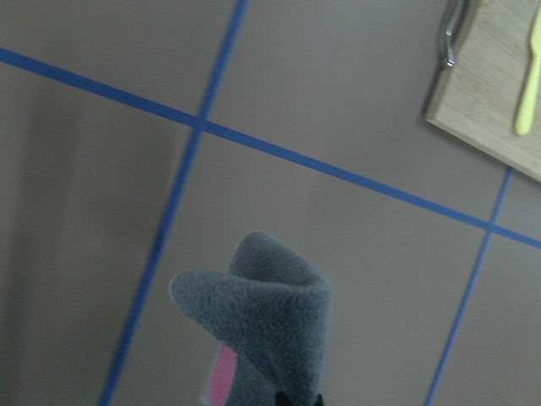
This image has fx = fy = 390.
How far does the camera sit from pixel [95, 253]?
Approximately 337 millimeters
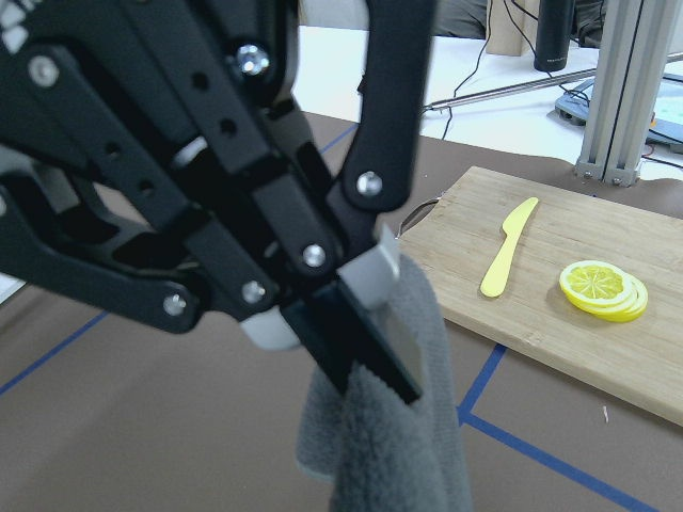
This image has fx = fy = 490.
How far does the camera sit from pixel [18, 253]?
Approximately 121 millimeters
